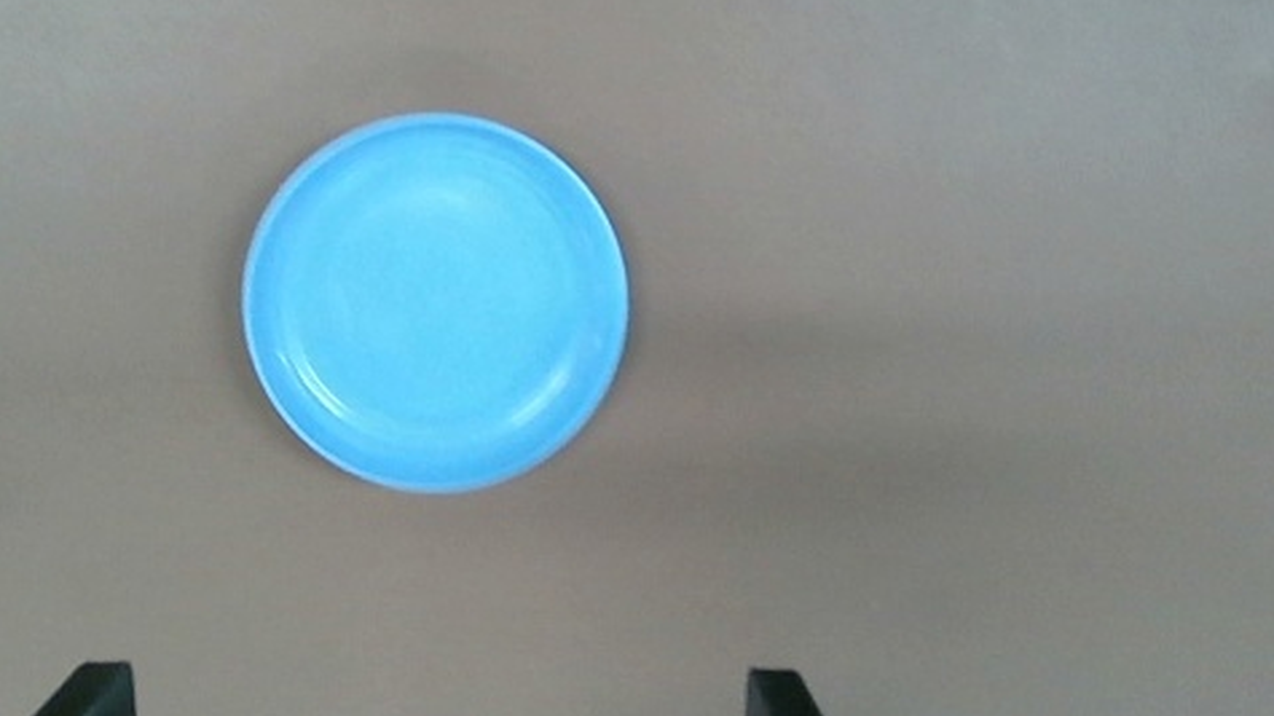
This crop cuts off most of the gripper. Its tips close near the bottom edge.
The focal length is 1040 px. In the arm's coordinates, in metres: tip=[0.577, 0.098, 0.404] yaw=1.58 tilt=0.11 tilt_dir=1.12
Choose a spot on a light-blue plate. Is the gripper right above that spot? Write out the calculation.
Light-blue plate: at (438, 304)
Going straight down, the gripper lands at: (416, 306)
Error right in the picture ≈ 0.012 m
Error up in the picture ≈ 0.000 m
Picture right, in the arm's axes = (cos(yaw), sin(yaw)) = (cos(1.58), sin(1.58)) = (-0.009, 1.000)
Picture up, in the arm's axes = (-sin(yaw), cos(yaw)) = (-1.000, -0.009)
Move = error right * picture right + error up * picture up = 0.012 * (-0.009, 1.000) + 0.000 * (-1.000, -0.009) = (0.000, 0.012) m
Goal = tip + move = (0.577, 0.098) + (0.000, 0.012) = (0.577, 0.110) m
Length of the move = sqrt(0.000^2 + 0.012^2) = 0.012 m
Lined up (within 0.02 m)? 0.012 < 0.02, so yes
